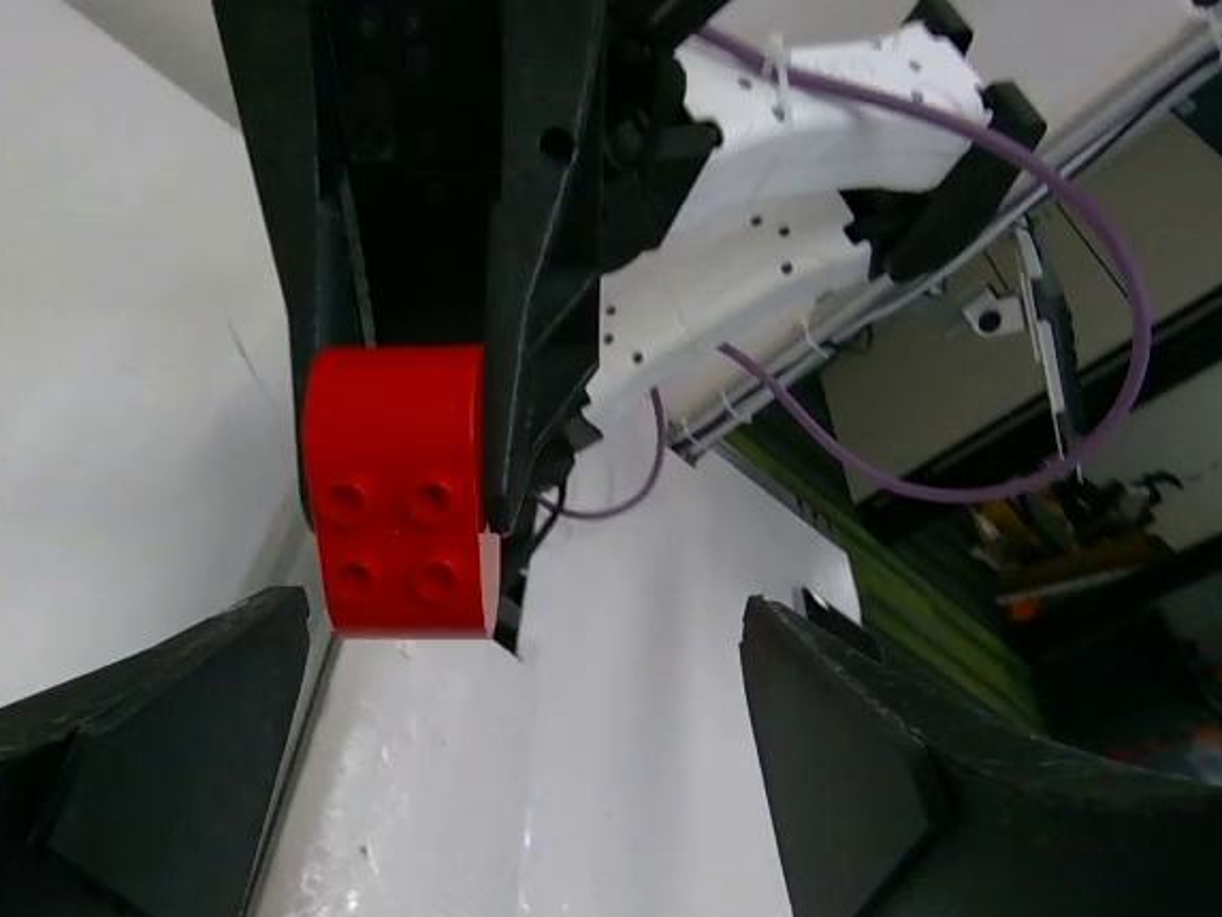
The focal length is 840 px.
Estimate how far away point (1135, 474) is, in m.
4.088
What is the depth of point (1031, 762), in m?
0.075
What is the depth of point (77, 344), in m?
0.489
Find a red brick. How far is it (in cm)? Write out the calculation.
Location: (397, 523)
Opposite edges: (390, 345), (410, 637)
Apparent span = √((410 - 390)² + (637 - 345)²) = 293 px
Physical span ≈ 5.6 cm
Depth = focal length · physical span / apparent span = 840 · 5.6 / 293 = 16.1 cm
